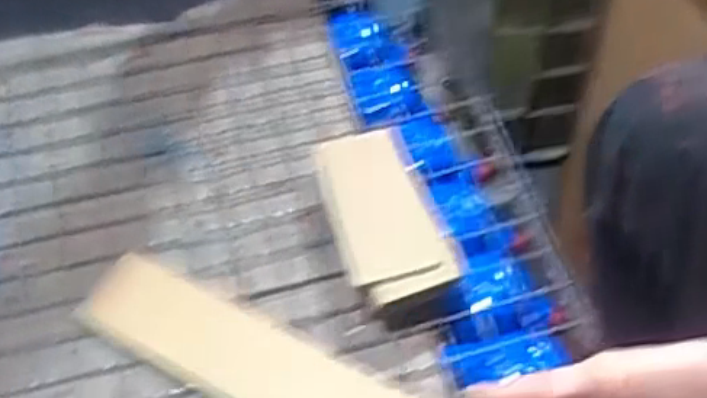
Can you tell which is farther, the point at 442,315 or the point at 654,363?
the point at 442,315

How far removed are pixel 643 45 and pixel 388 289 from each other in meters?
0.32

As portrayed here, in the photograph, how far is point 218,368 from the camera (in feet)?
2.20

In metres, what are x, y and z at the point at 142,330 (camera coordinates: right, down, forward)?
(-0.169, 0.106, 0.691)

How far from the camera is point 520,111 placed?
36.62 inches

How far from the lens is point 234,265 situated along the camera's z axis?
73.0cm

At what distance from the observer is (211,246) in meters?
0.74

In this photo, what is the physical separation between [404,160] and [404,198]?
4.2 centimetres

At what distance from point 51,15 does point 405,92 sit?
731mm

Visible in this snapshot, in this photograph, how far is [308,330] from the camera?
2.252 ft

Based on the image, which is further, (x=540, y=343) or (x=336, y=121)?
(x=336, y=121)

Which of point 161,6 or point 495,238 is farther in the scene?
point 161,6

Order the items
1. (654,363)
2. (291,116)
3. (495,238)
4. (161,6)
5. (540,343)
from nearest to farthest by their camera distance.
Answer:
1. (654,363)
2. (540,343)
3. (495,238)
4. (291,116)
5. (161,6)

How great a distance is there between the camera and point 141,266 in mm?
720

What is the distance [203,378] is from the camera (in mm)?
670

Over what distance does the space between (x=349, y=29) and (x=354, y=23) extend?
0.48 inches

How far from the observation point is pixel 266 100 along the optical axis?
2.706ft

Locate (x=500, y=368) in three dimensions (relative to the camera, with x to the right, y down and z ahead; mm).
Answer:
(114, 131, 654)

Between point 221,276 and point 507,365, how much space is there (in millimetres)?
249

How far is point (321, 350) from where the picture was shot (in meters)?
0.67

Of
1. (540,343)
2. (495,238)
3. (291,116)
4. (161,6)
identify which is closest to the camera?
(540,343)

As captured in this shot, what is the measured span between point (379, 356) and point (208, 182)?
0.24 meters

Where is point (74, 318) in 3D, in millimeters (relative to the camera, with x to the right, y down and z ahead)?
(-226, 98, 700)
